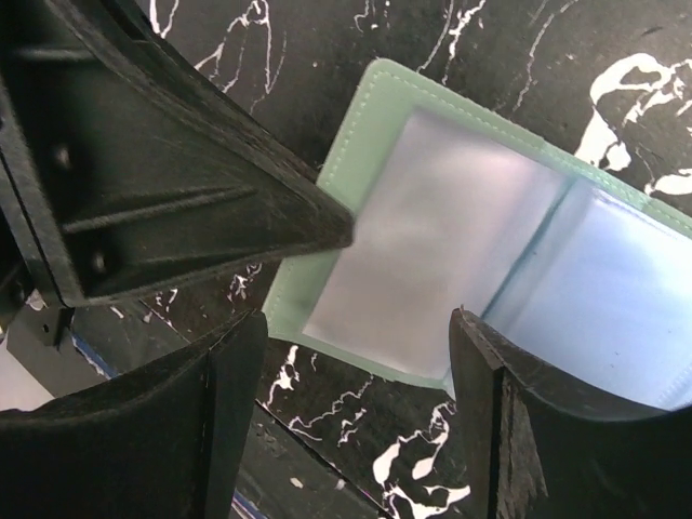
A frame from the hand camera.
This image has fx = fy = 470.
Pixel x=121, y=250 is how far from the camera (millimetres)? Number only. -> 137
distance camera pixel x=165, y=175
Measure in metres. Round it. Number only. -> 0.13
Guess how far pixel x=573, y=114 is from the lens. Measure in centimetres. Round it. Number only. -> 15
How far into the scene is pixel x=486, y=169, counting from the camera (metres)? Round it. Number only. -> 0.14
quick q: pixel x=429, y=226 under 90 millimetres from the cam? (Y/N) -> N
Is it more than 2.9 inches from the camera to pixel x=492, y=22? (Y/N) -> Y
